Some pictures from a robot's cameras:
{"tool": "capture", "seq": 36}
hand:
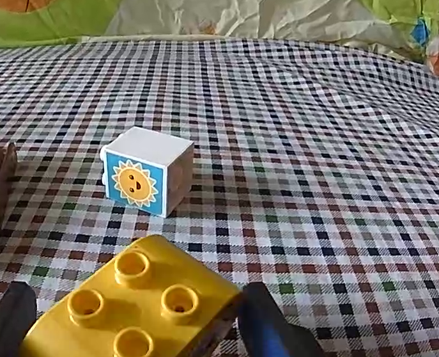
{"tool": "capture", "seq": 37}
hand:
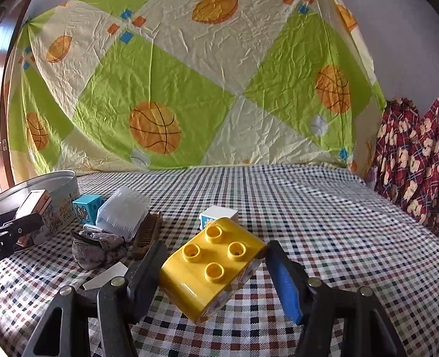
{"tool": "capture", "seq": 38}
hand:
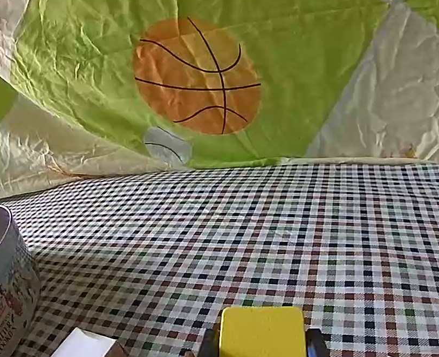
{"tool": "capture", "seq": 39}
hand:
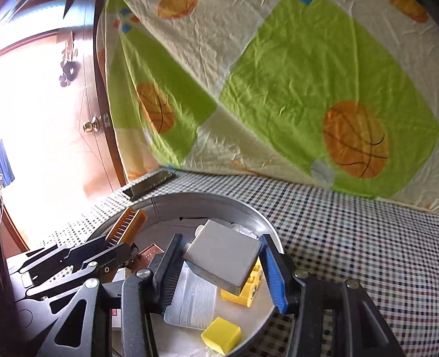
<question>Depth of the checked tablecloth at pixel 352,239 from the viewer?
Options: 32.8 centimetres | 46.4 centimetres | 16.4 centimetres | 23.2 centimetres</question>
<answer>23.2 centimetres</answer>
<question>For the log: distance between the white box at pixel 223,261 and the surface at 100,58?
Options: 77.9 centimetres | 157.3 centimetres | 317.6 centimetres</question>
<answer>77.9 centimetres</answer>
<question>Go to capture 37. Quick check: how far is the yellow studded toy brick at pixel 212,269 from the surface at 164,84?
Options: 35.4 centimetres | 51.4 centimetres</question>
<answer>51.4 centimetres</answer>
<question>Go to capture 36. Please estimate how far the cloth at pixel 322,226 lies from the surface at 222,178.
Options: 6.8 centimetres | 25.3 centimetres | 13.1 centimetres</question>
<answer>6.8 centimetres</answer>
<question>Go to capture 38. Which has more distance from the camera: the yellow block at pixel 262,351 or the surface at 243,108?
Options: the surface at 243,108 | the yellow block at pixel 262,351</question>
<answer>the surface at 243,108</answer>
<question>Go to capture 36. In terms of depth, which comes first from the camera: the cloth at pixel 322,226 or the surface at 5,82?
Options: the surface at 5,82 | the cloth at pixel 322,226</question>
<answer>the cloth at pixel 322,226</answer>
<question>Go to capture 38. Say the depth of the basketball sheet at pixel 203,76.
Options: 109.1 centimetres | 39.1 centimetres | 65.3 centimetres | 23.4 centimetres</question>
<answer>39.1 centimetres</answer>
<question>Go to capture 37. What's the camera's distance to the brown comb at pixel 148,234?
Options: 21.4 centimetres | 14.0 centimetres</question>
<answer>21.4 centimetres</answer>
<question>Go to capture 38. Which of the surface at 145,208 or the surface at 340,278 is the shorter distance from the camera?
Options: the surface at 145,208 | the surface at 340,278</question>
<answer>the surface at 340,278</answer>
